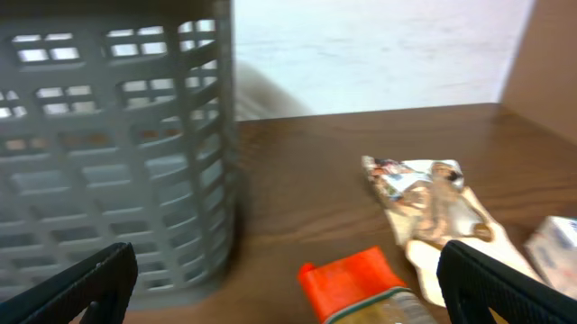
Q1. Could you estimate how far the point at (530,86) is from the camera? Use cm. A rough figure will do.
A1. Depth: 58 centimeters.

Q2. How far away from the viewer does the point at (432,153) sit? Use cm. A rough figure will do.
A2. Estimated at 49 centimeters.

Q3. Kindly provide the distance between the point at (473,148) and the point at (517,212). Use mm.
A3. approx 164 millimeters

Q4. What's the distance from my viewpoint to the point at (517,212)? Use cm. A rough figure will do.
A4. The depth is 36 centimeters.

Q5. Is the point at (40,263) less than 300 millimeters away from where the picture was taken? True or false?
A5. true

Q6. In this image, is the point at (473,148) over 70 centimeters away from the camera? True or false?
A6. false

